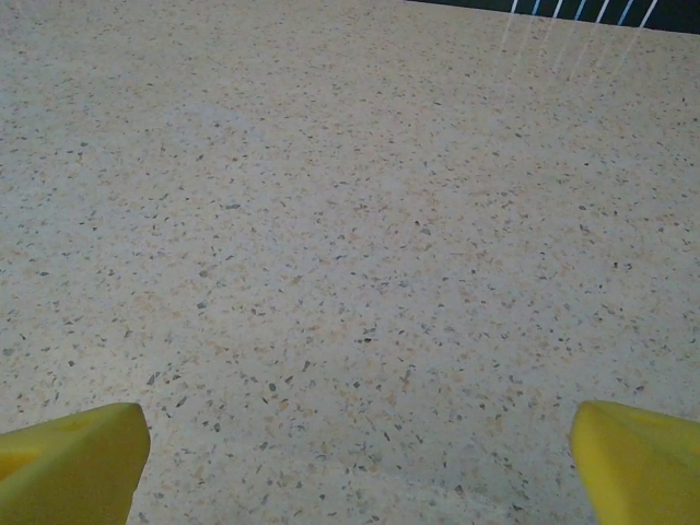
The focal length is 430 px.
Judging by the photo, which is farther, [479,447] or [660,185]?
[660,185]

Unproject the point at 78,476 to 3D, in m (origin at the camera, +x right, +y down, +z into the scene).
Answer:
(-0.046, 0.036, 0.072)

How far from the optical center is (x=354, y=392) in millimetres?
168

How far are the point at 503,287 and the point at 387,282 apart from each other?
0.054 m

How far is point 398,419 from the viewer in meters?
0.162

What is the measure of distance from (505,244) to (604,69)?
21.3 centimetres

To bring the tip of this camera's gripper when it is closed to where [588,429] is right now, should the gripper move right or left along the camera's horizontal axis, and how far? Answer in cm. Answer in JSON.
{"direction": "right", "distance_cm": 4.7}

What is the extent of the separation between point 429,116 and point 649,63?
0.199 m

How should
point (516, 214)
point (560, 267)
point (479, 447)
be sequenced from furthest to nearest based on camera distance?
point (516, 214), point (560, 267), point (479, 447)

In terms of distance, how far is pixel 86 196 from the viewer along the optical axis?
0.227 metres

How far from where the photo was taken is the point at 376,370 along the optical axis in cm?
17.3

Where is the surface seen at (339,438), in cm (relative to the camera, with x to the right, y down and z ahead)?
(-0.4, 6.3, 15.7)

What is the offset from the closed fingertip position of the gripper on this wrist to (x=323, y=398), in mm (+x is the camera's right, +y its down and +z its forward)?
(-12, 16, 73)

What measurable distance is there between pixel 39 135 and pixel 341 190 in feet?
0.621

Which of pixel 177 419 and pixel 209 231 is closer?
pixel 177 419

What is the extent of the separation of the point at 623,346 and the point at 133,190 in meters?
0.252

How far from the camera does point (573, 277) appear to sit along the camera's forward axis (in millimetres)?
204

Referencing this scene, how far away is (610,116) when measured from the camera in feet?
0.942

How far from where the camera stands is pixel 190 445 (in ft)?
0.503

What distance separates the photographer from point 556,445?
0.157 m

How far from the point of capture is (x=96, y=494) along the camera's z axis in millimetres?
77

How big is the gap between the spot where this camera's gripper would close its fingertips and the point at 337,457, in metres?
0.069

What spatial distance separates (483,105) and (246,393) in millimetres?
240

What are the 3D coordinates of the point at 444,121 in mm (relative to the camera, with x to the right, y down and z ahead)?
(60, -94, 277)

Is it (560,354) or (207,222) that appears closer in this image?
(560,354)

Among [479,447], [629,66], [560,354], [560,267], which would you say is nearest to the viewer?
[479,447]

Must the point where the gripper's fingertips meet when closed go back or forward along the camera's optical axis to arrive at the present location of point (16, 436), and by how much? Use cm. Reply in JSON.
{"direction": "back", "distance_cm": 1.8}
